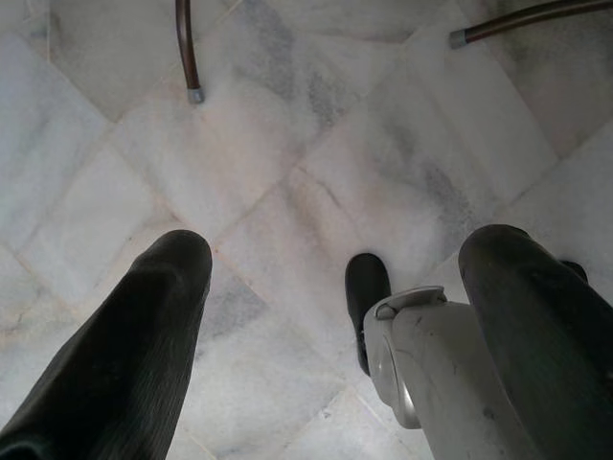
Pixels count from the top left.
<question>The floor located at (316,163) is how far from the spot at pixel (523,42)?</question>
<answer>Roughly 14.5 inches in a straight line.</answer>
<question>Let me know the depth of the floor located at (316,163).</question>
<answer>The camera is 23.9 inches from the floor located at (316,163).</answer>
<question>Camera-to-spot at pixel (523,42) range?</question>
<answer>Depth: 23.3 inches.</answer>
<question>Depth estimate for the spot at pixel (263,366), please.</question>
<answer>The depth is 23.9 inches.</answer>
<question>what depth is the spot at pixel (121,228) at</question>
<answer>I'd say 24.7 inches.</answer>
